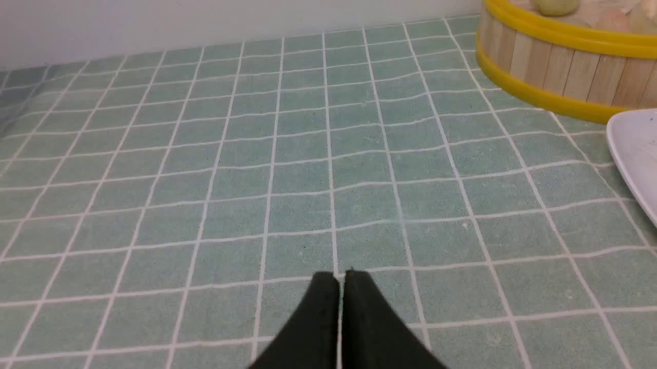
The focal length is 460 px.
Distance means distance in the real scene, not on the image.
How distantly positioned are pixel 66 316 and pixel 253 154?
177 mm

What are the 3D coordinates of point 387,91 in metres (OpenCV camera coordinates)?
(0.054, -0.094, 0.442)

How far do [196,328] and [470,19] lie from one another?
0.46 meters

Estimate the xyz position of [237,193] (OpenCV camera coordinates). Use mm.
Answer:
(-70, 2, 352)

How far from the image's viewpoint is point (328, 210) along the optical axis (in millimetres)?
329

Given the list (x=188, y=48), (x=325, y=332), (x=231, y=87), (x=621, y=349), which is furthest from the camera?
(x=188, y=48)

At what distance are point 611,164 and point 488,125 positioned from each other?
0.09 meters

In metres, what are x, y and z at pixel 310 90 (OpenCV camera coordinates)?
(-0.020, -0.098, 0.455)

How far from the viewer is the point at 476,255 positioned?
11.32 inches

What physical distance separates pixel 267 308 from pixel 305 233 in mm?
61

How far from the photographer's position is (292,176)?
36.1 cm

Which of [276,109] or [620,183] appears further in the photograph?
[276,109]

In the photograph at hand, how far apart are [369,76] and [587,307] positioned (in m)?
0.30

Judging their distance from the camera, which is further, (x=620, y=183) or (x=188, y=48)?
(x=188, y=48)

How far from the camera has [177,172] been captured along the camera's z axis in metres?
0.38

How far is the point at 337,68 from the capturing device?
0.48 metres

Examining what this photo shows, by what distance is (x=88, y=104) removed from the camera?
47.4cm

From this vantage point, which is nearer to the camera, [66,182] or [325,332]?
[325,332]

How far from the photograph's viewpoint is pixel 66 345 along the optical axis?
26.8cm

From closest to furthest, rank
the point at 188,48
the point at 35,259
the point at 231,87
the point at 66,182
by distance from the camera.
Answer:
the point at 35,259, the point at 66,182, the point at 231,87, the point at 188,48

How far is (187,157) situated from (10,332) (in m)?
0.17

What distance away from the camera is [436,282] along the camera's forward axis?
0.903 ft

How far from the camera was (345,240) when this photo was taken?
30.7cm
